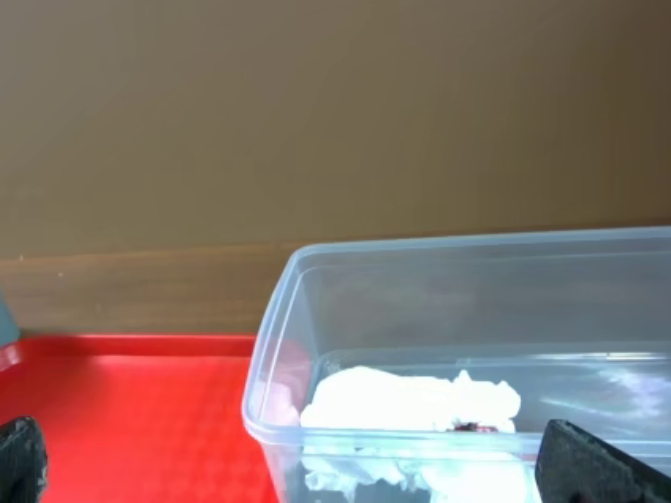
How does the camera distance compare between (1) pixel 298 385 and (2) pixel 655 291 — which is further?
(2) pixel 655 291

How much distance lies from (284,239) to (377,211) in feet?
0.39

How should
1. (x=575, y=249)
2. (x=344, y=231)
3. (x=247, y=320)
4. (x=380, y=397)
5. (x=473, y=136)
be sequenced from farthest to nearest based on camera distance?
1. (x=344, y=231)
2. (x=473, y=136)
3. (x=247, y=320)
4. (x=575, y=249)
5. (x=380, y=397)

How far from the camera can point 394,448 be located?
0.21m

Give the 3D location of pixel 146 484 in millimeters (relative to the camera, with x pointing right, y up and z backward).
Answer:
(-118, -146, -310)

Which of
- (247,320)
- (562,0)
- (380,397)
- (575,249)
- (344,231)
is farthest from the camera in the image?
(344,231)

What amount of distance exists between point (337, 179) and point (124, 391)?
33.5cm

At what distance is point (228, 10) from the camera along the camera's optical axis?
0.53 metres

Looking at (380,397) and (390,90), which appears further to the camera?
(390,90)

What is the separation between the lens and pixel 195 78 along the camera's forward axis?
0.56m

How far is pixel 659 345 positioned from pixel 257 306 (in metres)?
0.33

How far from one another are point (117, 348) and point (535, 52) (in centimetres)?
49.9

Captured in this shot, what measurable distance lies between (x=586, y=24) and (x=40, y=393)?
1.991ft

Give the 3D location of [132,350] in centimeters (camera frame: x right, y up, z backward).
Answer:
(-17.8, -8.7, -43.5)

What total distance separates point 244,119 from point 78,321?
283mm

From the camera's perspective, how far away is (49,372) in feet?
1.38

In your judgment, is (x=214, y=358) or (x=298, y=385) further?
(x=214, y=358)

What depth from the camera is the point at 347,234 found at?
63.6cm

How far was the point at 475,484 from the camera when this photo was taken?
0.703ft

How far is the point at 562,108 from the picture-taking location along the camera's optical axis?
0.56 metres

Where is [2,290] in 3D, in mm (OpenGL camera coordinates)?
(-396, -46, -576)

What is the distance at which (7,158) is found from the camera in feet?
1.99

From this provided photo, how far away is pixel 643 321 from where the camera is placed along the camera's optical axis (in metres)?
0.37
